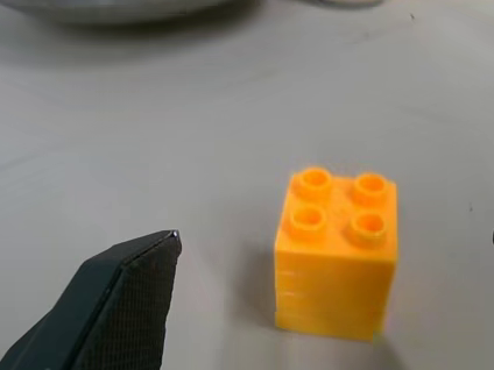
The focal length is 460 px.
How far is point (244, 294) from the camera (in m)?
0.145
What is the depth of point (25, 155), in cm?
19.7
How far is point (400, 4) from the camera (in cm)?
33.9
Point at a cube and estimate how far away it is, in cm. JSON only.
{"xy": [336, 253], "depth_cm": 11.5}
